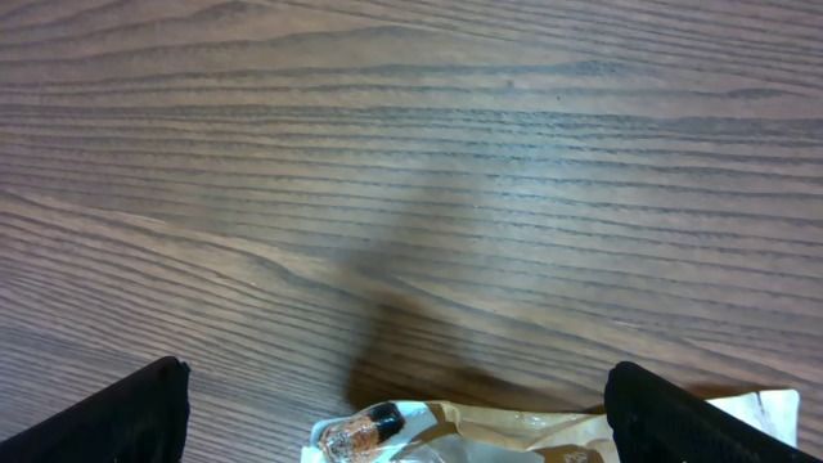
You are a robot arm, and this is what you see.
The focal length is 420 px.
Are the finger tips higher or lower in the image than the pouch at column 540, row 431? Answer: higher
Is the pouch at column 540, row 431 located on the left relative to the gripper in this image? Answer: no
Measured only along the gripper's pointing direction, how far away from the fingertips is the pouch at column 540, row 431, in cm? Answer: approx. 6.8 centimetres
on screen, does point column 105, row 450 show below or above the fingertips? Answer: below
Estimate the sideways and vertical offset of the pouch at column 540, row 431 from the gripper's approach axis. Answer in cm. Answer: right: 6.3 centimetres, down: 9.8 centimetres
